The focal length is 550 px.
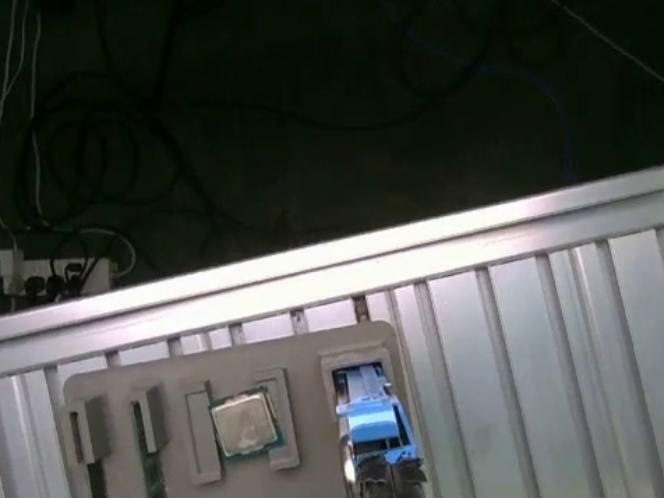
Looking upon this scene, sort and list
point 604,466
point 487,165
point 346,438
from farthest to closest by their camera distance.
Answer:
1. point 487,165
2. point 604,466
3. point 346,438

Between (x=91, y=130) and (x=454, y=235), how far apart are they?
1.037 m

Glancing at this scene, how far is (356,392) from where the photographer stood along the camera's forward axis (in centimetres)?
22.7

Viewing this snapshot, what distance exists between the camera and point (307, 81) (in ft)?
3.820

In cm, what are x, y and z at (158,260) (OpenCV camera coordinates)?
(-36.0, 2.4, 115.1)

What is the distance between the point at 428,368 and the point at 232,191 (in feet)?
2.883

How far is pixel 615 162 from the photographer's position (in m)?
1.152

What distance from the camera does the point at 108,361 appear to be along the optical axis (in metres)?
0.342

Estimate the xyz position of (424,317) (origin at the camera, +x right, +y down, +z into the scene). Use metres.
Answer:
(0.058, 0.043, 0.343)

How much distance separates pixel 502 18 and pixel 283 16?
1.518 ft

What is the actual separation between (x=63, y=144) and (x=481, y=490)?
1126 millimetres

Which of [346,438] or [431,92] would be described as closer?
[346,438]

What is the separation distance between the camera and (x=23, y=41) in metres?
1.183

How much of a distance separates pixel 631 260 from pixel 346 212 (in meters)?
0.825

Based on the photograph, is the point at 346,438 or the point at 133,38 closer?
the point at 346,438

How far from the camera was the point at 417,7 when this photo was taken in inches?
46.15

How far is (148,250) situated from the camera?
3.783 feet

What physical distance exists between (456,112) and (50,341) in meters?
0.988

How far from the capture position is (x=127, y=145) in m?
1.165

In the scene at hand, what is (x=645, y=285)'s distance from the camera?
34.2cm

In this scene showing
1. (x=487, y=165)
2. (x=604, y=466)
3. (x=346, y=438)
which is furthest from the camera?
(x=487, y=165)

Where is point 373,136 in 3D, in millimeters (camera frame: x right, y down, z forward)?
(86, -235, 1158)

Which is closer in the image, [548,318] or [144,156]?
[548,318]
